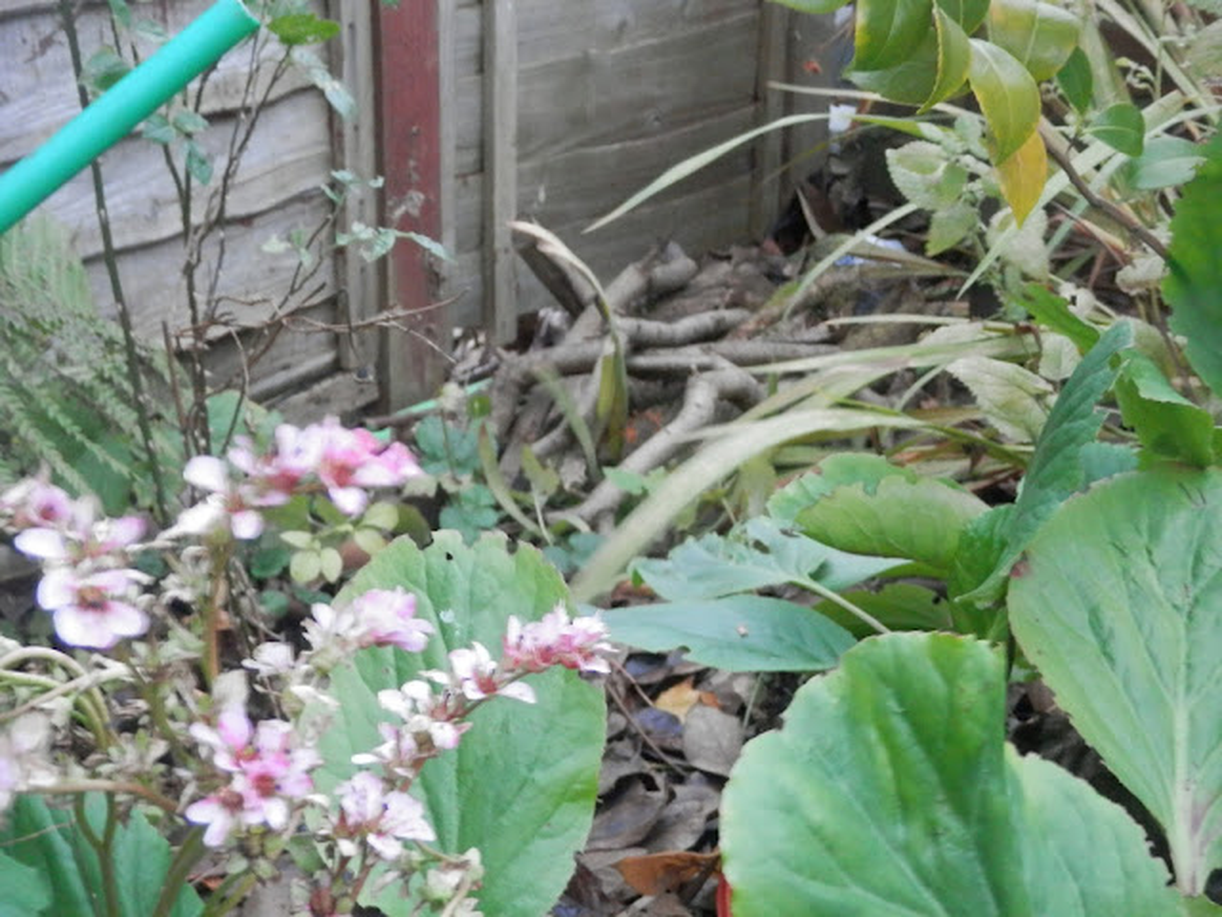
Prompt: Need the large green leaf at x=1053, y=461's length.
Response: About 17.1 cm.

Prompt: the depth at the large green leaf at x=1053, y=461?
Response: About 128.3 cm.

